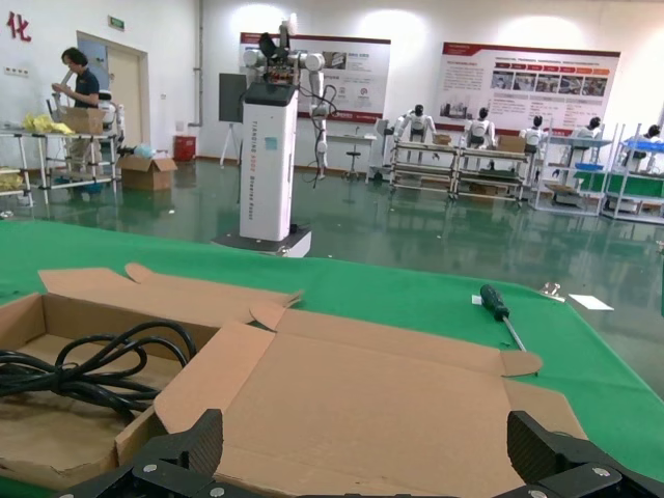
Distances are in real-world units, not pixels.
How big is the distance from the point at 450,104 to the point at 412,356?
635.8 cm

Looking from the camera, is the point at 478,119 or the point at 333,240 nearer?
the point at 333,240

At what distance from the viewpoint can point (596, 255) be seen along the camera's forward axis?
386.5 centimetres

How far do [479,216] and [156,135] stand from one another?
493.9cm

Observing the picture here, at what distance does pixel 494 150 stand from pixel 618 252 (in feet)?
7.13

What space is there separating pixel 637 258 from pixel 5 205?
6053 mm

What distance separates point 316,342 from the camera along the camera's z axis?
0.47 m

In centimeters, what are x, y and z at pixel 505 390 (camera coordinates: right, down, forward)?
(17.6, 14.2, 41.4)

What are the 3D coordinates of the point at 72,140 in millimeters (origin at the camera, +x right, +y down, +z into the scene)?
(-2967, -1256, 4553)

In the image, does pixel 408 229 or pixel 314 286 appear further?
pixel 408 229

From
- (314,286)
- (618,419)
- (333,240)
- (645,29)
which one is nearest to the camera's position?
(618,419)

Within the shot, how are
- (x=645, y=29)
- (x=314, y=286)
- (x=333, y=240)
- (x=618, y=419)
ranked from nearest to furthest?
(x=618, y=419), (x=314, y=286), (x=333, y=240), (x=645, y=29)

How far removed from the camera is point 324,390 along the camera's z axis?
378 mm

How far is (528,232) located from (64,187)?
5.18 m

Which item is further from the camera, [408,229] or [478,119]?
[478,119]

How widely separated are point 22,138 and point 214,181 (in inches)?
88.77

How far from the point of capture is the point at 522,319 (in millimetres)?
647

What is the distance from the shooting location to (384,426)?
339mm

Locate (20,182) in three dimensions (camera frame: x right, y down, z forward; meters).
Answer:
(-3.083, -0.682, 3.945)

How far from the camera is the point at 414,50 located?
19.762 feet

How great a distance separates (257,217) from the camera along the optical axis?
8.371 feet

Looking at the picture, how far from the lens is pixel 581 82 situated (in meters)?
5.71

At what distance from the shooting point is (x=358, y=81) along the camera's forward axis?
20.426 feet
